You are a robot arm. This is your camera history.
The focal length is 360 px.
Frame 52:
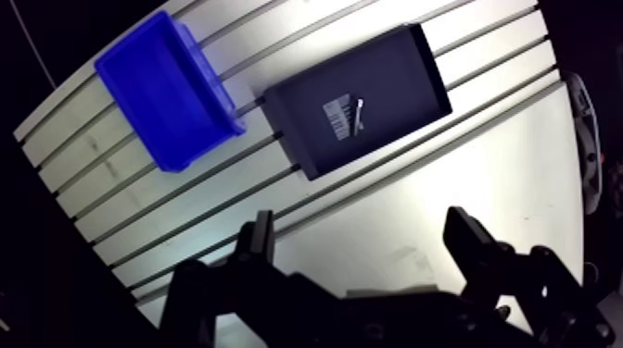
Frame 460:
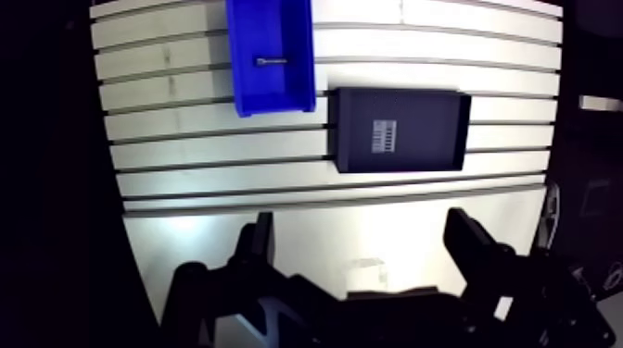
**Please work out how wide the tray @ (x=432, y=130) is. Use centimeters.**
My estimate is 13 centimetres.

